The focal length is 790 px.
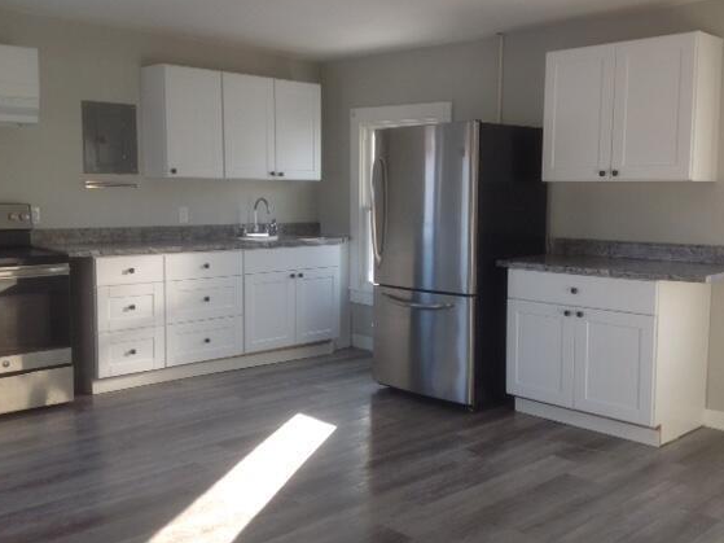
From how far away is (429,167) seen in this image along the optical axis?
4.43 meters

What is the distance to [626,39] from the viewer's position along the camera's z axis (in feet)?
14.4

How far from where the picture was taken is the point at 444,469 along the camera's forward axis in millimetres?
3522

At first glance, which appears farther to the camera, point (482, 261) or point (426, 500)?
point (482, 261)

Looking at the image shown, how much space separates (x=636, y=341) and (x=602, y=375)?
0.87ft

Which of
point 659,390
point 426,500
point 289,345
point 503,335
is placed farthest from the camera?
point 289,345

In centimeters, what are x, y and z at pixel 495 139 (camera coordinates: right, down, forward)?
(74, -73, 433)

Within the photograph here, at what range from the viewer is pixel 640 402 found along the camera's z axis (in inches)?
149

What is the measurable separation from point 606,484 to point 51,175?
365 centimetres

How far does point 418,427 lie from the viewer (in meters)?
4.15

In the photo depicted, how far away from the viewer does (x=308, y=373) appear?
208 inches

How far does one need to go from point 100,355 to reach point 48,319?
15.7 inches

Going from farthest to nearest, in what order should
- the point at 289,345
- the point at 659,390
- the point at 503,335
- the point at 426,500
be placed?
the point at 289,345 > the point at 503,335 > the point at 659,390 > the point at 426,500

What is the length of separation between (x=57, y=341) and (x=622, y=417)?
3.07 meters

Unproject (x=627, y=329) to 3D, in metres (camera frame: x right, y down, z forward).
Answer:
(1.29, 0.28, 3.80)

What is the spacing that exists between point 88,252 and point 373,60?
101 inches

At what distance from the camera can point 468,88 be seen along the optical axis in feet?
17.2

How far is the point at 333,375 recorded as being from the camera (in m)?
5.25

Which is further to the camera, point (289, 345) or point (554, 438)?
point (289, 345)

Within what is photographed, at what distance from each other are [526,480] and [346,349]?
2830 mm

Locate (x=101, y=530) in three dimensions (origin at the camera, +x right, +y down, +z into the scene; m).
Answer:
(-0.95, 0.94, 2.89)

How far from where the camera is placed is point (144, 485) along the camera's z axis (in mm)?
3324
